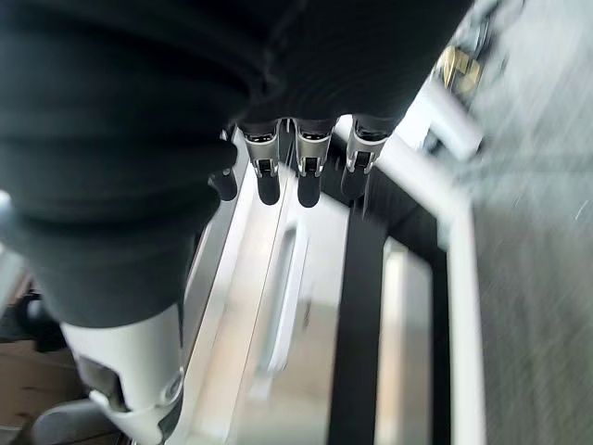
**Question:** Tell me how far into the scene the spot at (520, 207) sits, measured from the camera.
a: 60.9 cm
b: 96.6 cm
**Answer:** a: 60.9 cm

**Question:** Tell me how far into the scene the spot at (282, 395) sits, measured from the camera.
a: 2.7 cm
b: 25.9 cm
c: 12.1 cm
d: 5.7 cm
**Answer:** b: 25.9 cm

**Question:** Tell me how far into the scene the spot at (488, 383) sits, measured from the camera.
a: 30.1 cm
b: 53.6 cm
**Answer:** b: 53.6 cm

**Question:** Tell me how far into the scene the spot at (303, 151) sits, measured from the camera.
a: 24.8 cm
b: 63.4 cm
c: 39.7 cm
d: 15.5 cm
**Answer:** d: 15.5 cm

